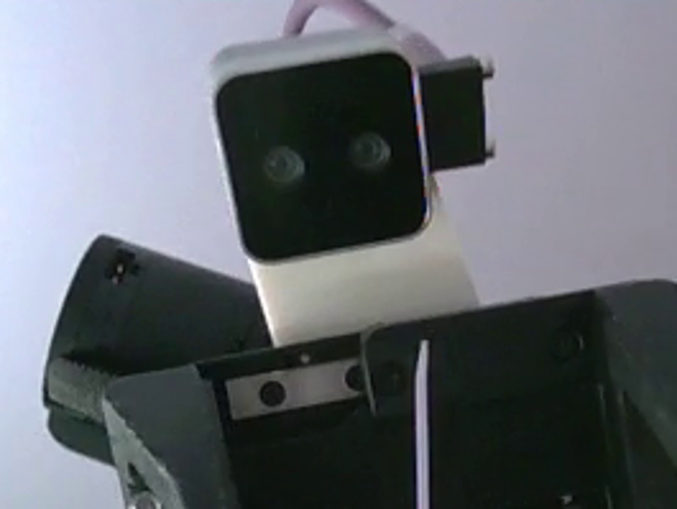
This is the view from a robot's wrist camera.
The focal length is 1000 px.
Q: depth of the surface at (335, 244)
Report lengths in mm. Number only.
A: 225
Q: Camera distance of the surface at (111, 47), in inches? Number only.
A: 26.5
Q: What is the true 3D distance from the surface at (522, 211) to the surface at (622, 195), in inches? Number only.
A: 2.8
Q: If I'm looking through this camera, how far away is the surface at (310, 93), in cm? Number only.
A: 21.3
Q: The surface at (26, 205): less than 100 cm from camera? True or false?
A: true
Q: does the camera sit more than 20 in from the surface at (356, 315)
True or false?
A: false
